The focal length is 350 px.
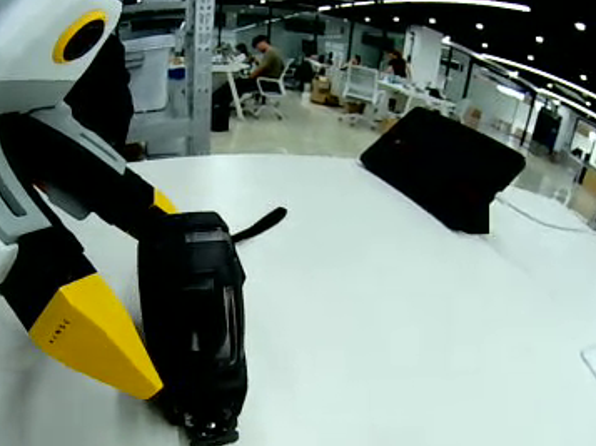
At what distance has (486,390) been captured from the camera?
0.201m

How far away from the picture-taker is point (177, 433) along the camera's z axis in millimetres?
145

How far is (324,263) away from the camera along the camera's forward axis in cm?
30.2

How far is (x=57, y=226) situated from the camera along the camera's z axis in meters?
0.102

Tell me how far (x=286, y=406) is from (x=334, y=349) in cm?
5.6

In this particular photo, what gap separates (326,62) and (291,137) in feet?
8.631

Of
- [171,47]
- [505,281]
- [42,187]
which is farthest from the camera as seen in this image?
[171,47]

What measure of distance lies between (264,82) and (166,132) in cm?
359.2

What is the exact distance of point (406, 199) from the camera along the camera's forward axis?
1.569 ft

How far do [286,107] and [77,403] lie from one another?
5057 mm

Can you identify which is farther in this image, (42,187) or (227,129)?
(227,129)

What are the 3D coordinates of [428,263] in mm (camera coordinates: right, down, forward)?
(130, 34, 334)

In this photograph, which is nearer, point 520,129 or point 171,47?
point 171,47

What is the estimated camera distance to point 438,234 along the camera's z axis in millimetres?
400

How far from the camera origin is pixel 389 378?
0.657 ft

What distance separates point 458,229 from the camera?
0.421 meters

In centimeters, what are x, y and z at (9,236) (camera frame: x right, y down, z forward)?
(-8.4, -0.2, 8.0)

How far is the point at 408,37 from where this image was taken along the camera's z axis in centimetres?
519.8

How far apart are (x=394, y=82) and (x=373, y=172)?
5.246 m

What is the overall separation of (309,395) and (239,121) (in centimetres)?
421.8

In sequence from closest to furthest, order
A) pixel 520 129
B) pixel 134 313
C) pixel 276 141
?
pixel 134 313
pixel 276 141
pixel 520 129

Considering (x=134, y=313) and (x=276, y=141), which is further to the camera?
(x=276, y=141)

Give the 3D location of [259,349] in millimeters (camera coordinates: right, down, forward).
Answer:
(-23, 77, 205)
